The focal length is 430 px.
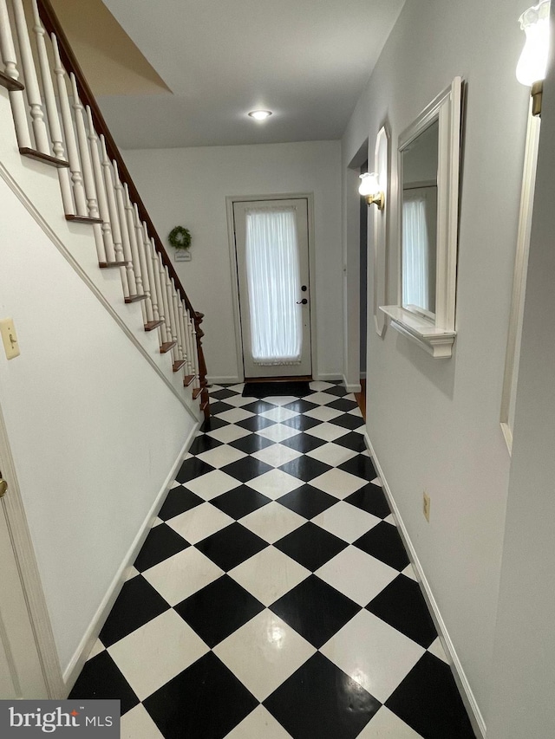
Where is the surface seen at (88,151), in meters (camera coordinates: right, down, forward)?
(-0.82, -0.95, 1.88)

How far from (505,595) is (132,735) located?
4.21 feet

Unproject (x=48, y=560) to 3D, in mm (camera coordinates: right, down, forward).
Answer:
(-743, 623, 1413)

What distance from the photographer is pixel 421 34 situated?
1.71 metres

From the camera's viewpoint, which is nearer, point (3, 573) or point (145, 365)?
point (3, 573)

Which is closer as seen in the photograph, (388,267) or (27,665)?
(27,665)

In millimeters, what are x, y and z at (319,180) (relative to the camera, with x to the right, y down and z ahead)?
(424, -1907, 4383)

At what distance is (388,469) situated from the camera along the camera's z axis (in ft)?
8.45

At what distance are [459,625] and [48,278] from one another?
1844mm

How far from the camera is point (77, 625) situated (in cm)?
159

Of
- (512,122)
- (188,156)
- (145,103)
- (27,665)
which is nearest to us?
(512,122)

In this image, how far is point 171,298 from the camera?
310cm

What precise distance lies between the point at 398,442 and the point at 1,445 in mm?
1802

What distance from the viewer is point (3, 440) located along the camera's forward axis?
1202 millimetres

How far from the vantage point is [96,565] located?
1.77m

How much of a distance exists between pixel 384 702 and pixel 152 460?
166 cm

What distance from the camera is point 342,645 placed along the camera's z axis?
165cm

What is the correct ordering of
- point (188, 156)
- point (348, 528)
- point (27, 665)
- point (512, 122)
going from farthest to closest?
point (188, 156) → point (348, 528) → point (27, 665) → point (512, 122)

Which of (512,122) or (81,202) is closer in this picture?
(512,122)

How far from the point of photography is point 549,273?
0.61 meters

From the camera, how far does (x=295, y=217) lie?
4500 mm

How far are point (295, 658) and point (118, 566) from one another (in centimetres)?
90

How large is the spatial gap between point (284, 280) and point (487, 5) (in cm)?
357
